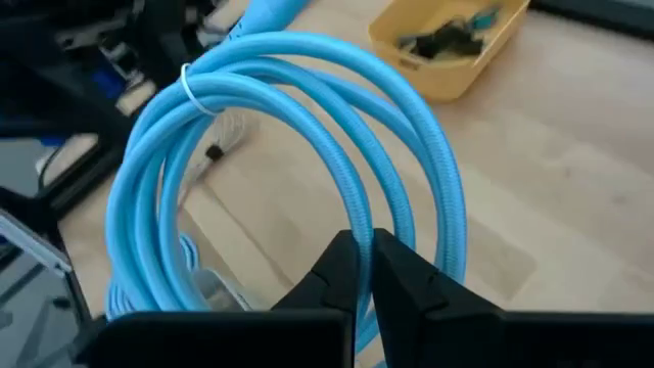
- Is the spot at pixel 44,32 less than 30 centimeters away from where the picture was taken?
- yes
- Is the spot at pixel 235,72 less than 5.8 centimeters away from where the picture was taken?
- no
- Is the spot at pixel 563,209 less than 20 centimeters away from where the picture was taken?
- no
